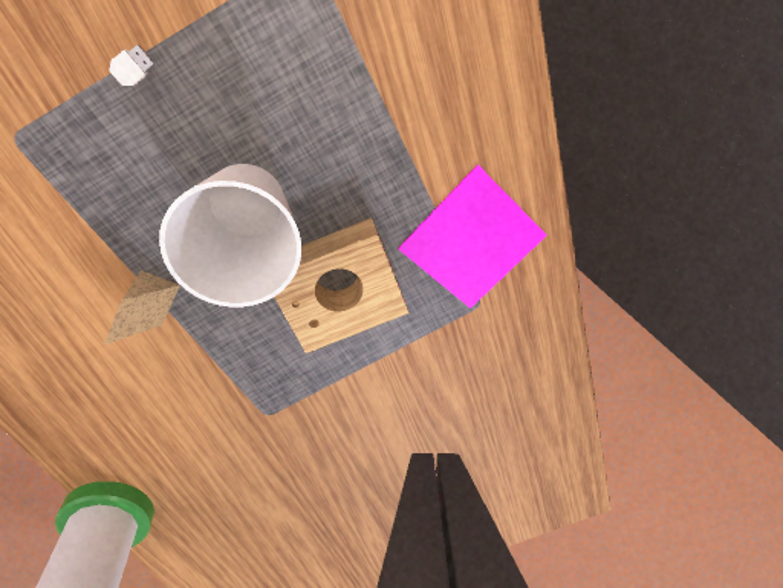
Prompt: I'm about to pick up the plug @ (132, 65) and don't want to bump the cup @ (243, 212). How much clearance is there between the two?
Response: approximately 7.6 centimetres

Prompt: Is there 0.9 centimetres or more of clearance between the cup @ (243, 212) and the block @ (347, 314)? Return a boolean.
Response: true

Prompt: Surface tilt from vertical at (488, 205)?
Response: approximately 90 deg

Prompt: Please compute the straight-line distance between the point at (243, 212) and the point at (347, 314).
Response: approximately 11.8 centimetres

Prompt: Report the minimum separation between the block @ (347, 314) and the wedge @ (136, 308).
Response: approximately 7.7 centimetres

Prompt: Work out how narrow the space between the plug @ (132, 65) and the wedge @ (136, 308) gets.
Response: approximately 14.3 centimetres

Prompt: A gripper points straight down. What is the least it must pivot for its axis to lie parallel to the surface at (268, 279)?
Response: approximately 8 deg

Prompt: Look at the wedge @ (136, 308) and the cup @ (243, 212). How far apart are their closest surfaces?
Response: approximately 6.5 centimetres

